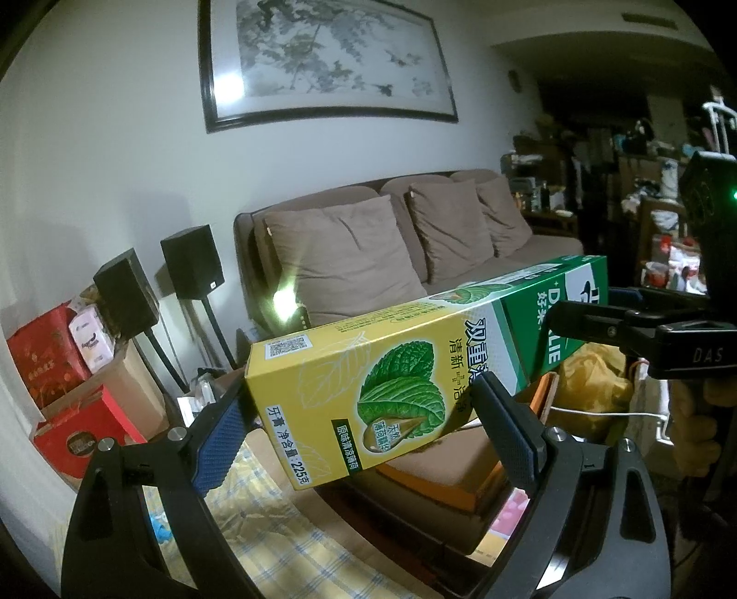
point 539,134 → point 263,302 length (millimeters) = 3788
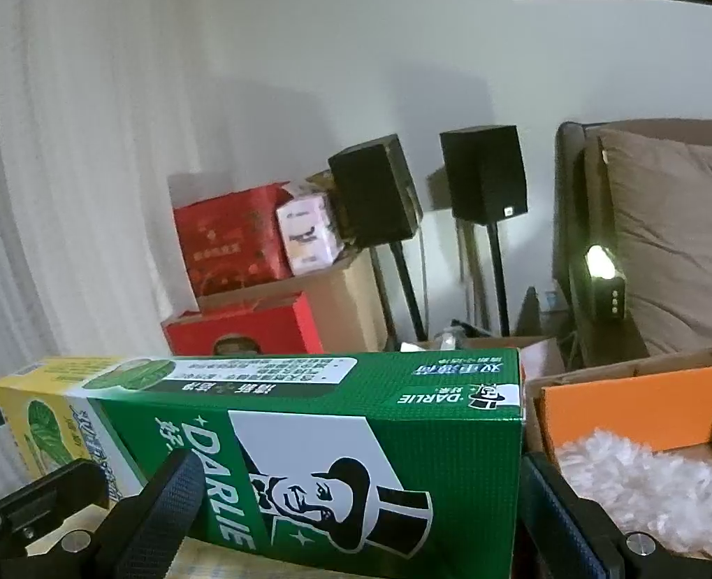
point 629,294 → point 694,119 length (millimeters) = 537
